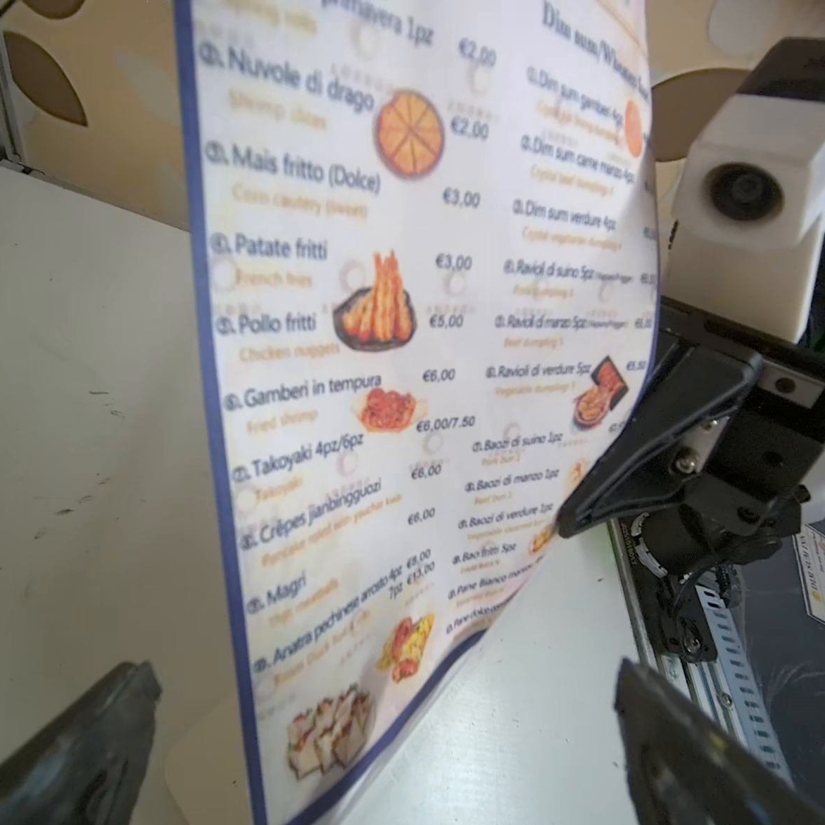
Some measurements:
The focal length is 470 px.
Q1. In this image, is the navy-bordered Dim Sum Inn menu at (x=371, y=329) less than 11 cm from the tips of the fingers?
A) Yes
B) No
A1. A)

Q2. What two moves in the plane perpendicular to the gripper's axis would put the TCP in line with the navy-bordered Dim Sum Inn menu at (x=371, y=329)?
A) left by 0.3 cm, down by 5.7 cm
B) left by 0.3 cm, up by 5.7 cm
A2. B)

